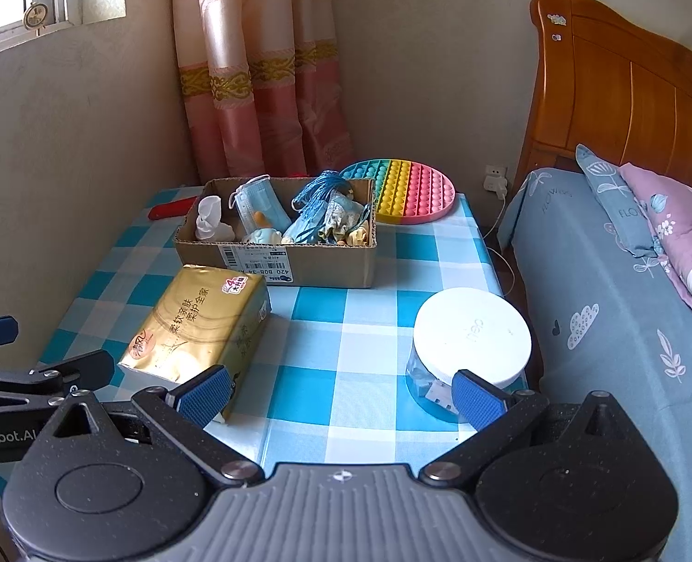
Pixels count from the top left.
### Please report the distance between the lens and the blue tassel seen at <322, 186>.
42.3 centimeters

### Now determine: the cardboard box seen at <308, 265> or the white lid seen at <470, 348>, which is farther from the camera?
the cardboard box

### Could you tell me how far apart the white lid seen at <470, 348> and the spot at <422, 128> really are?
105.8 centimeters

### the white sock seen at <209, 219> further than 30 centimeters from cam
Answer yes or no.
yes

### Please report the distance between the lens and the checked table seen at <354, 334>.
34.7 centimeters

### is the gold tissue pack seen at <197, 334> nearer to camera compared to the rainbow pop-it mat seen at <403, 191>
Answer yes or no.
yes

